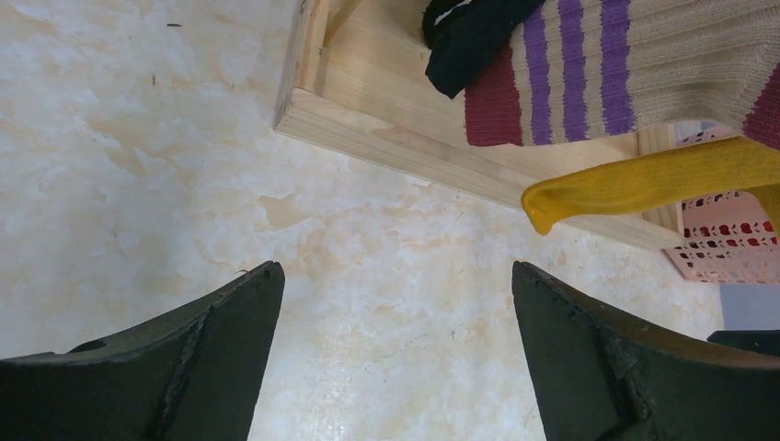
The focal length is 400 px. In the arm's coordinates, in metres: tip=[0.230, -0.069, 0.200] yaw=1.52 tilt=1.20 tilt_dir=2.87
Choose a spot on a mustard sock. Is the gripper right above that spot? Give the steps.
Mustard sock: at (624, 187)
Spot straight below the gripper: (276, 302)
Gap right in the image ≈ 0.128 m
Gap up in the image ≈ 0.052 m
Image right, in the arm's axes = (cos(yaw), sin(yaw)) = (cos(1.52), sin(1.52)) = (0.051, 0.999)
Image up, in the arm's axes = (-sin(yaw), cos(yaw)) = (-0.999, 0.051)
Move = gap right * image right + gap up * image up = 0.128 * (0.051, 0.999) + 0.052 * (-0.999, 0.051) = (-0.045, 0.131) m
New position = tip + move = (0.230, -0.069) + (-0.045, 0.131) = (0.185, 0.062) m
Distance to move = sqrt((-0.045)^2 + 0.131^2) = 0.139 m
Lined up (within 0.02 m)? 0.139 >= 0.02, so no
